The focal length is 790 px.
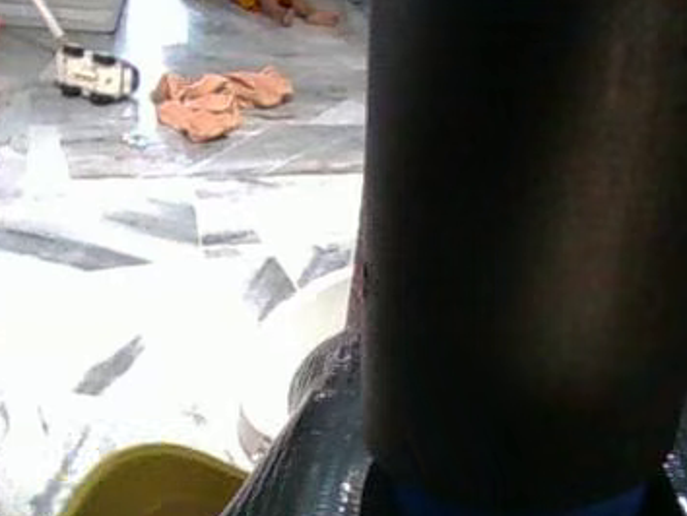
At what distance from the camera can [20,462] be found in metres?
1.05

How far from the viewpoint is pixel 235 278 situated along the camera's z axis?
1.43 m

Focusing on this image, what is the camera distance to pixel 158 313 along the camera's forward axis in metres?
1.33

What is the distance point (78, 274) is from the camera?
1.40m

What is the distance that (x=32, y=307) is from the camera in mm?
1315

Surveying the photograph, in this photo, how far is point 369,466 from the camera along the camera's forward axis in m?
0.06

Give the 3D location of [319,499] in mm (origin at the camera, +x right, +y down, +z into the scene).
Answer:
(-2, 18, 58)

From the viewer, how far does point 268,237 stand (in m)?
1.55

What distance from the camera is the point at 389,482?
6.1 centimetres

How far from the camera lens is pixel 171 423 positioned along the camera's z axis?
1.12m
